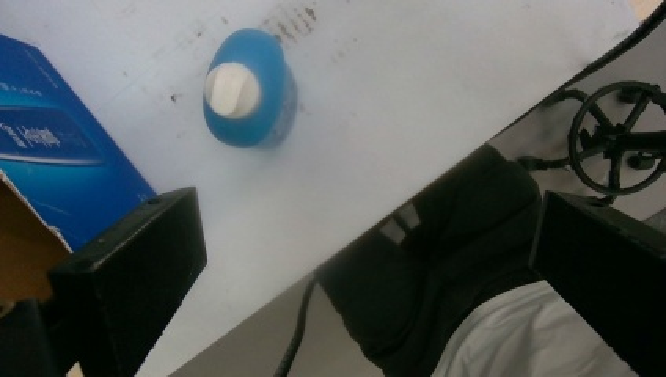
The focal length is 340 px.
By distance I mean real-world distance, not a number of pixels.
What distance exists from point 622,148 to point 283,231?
1.075 metres

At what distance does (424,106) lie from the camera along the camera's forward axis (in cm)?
40.1

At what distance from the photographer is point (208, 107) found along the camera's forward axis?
20.7cm

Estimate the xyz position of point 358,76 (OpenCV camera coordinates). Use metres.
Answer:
(0.029, -0.130, 0.392)

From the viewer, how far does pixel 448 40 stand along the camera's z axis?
393mm

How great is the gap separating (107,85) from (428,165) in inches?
14.85

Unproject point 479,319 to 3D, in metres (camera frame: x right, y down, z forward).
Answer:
(0.214, 0.191, 0.496)

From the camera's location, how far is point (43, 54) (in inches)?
14.48

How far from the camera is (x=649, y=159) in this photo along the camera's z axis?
1.062 metres

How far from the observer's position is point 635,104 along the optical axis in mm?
1071

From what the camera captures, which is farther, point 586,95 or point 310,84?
point 586,95

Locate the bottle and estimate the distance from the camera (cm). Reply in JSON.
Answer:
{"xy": [250, 90], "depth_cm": 20.6}

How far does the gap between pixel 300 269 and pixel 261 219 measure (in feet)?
0.258

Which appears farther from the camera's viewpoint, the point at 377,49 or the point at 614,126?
the point at 614,126

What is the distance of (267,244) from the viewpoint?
1.354 feet

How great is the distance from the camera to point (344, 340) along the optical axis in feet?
4.059

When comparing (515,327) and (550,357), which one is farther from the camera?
(515,327)

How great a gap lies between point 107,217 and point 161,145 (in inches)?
4.70
